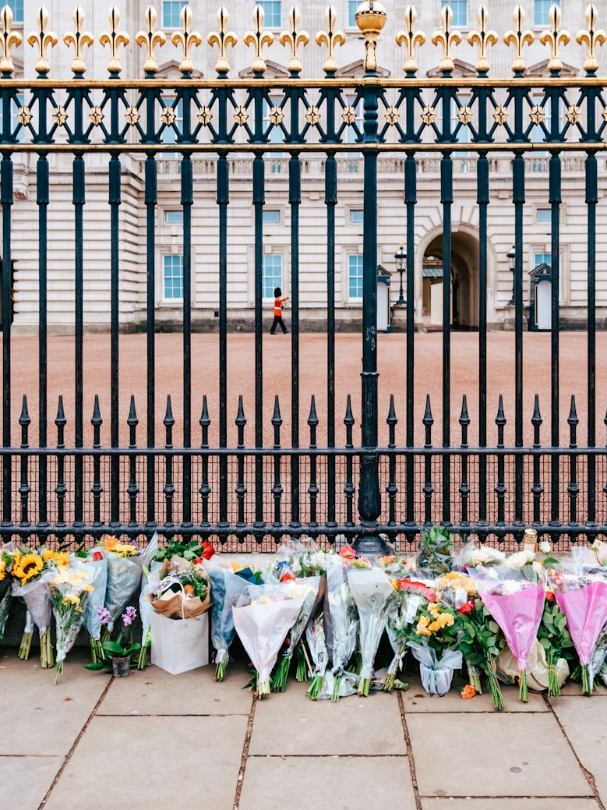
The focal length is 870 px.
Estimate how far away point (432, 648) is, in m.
3.258
